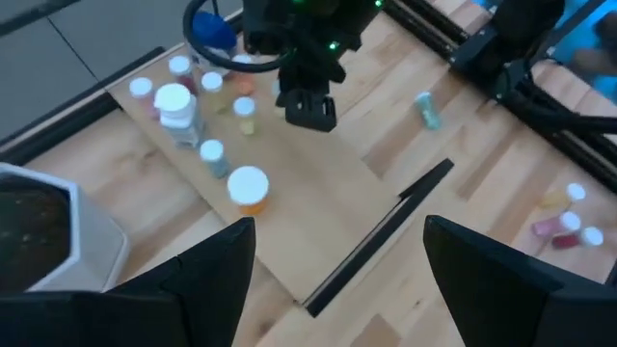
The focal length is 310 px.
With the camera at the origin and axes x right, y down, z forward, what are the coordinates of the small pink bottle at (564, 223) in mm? [360, 66, 441]
